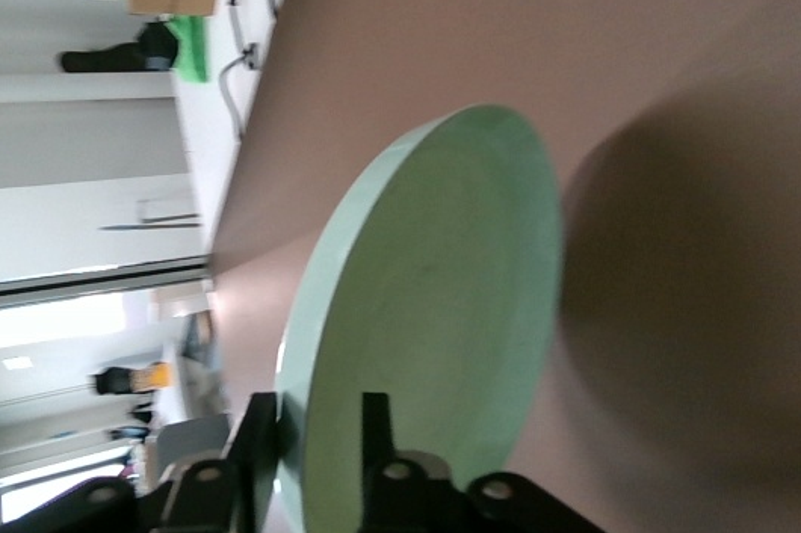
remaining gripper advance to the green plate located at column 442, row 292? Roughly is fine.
about 2 in
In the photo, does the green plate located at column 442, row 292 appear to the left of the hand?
no
